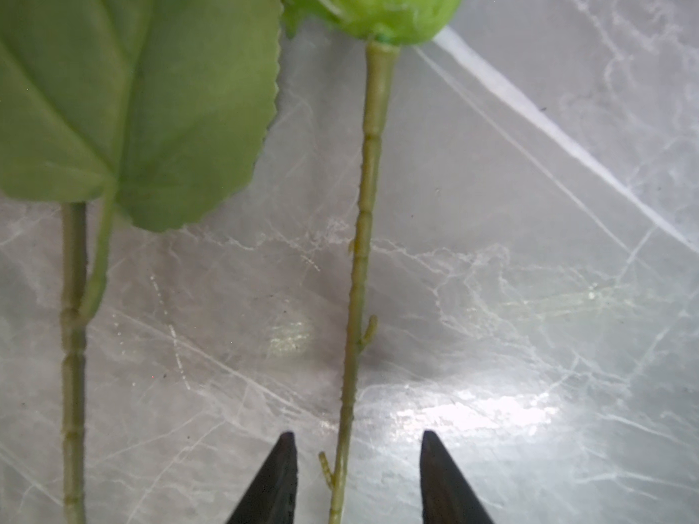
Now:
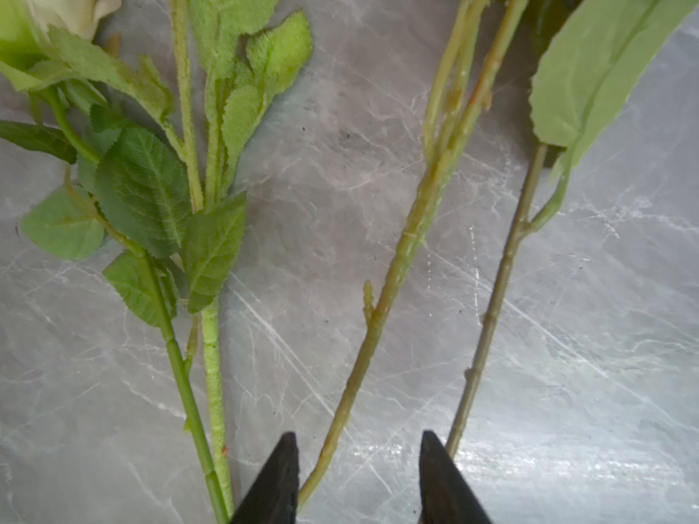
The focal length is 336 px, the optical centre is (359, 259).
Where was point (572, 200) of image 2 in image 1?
[257, 231]
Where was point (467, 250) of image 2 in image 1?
[155, 304]
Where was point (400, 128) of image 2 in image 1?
hidden
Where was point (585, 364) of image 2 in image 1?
[313, 420]
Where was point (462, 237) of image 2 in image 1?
[145, 290]
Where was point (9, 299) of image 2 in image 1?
out of view
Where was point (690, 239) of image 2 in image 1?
[399, 263]
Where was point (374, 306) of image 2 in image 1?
[69, 382]
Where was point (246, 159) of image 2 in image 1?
out of view
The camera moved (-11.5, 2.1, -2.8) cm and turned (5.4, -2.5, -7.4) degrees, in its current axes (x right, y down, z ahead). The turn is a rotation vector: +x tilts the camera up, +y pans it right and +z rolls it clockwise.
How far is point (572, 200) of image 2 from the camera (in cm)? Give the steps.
In image 1: (257, 231)
Lens distortion: small
Corrected for the turn = (257, 231) rotated by (-5.4, 2.5, 7.4) degrees = (276, 251)
Disparity in x = 276 − 572 = -296 px
Pixels from centre = 276 − 359 = -83 px
Depth = (focal length × move right − pixels from centre × move ahead) / disparity = (336 × (-11.5) − (-83) × (-2.8)) / (-296) = (-3864 − 232.4) / (-296) = -4096.4 / (-296) = 13.8 cm
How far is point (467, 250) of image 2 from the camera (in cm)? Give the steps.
In image 1: (155, 304)
Lens distortion: small
Corrected for the turn = (155, 304) rotated by (-5.4, 2.5, 7.4) degrees = (166, 309)
Disparity in x = 166 − 467 = -301 px
Pixels from centre = 166 − 359 = -193 px
Depth = (focal length × move right − pixels from centre × move ahead) / disparity = (336 × (-11.5) − (-193) × (-2.8)) / (-301) = (-3864 − 540.4) / (-301) = -4404.4 / (-301) = 14.6 cm
